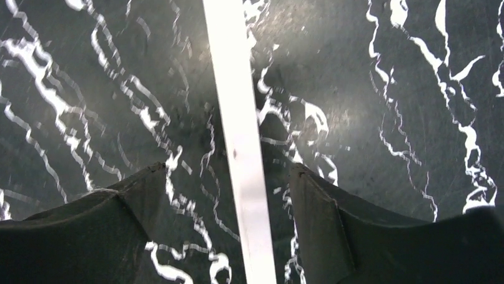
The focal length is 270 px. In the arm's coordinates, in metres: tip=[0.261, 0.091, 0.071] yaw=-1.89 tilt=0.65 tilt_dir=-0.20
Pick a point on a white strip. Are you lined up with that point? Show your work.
White strip: at (251, 224)
Spot straight below the gripper: (235, 142)
Offset right in the image ≈ 0.014 m
Offset up in the image ≈ -0.070 m
Image right, in the arm's axes = (cos(yaw), sin(yaw)) = (cos(-1.89), sin(-1.89)) = (-0.314, -0.949)
Image up, in the arm's axes = (-sin(yaw), cos(yaw)) = (0.949, -0.314)
Move = offset right · image right + offset up · image up = 0.014 · (-0.314, -0.949) + (-0.070) · (0.949, -0.314) = (-0.071, 0.009) m
Goal = tip + move = (0.261, 0.091) + (-0.071, 0.009) = (0.190, 0.100) m
Length of the move = √((-0.071)² + 0.009²) = 0.072 m
Lined up (within 0.02 m)? 0.072 ≥ 0.02, so no
